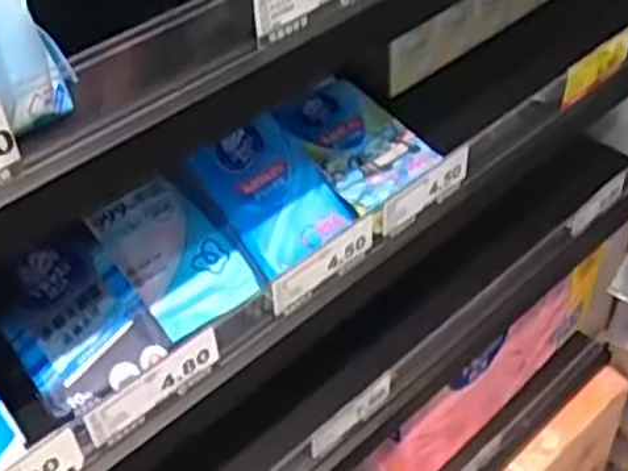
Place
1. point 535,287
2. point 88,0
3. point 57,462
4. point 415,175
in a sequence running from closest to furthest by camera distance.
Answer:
point 57,462, point 88,0, point 415,175, point 535,287

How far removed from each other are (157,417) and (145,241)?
11.9 cm

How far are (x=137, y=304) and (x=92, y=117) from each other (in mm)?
164

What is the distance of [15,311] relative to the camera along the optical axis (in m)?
0.504

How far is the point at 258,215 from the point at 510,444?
26.34 inches

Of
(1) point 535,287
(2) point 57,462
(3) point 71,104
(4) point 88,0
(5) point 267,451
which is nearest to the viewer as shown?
(3) point 71,104

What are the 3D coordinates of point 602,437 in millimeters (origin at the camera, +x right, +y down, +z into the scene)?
(433, 303, 1258)

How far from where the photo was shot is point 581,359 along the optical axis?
45.70 inches

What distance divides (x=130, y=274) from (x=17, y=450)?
0.134 meters

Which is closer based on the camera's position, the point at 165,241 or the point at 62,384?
the point at 62,384

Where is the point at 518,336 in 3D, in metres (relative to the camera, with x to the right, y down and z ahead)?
(0.249, 0.123, 1.024)

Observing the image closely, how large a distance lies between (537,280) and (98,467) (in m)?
0.500

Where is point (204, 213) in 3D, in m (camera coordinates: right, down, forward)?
(-0.074, -0.015, 0.570)

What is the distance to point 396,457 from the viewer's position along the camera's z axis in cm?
101.8

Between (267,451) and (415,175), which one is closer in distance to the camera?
(415,175)

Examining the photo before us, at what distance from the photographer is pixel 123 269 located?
54.8cm

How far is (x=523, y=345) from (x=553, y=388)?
5.62 inches

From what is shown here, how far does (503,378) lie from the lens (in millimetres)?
1060

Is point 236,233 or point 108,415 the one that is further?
point 236,233

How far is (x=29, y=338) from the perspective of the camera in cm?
49.9

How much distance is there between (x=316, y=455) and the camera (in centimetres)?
69.5

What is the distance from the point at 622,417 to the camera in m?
1.275

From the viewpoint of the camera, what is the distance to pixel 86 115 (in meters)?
0.392
